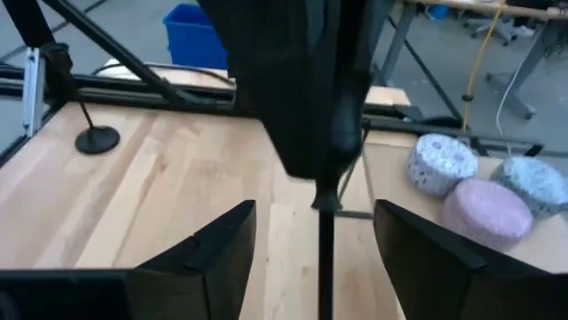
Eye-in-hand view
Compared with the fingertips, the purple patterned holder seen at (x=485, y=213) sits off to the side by 15.1 cm to the right.
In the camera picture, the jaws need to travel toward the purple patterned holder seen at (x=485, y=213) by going down.
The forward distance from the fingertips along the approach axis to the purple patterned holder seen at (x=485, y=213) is 10.6 cm.
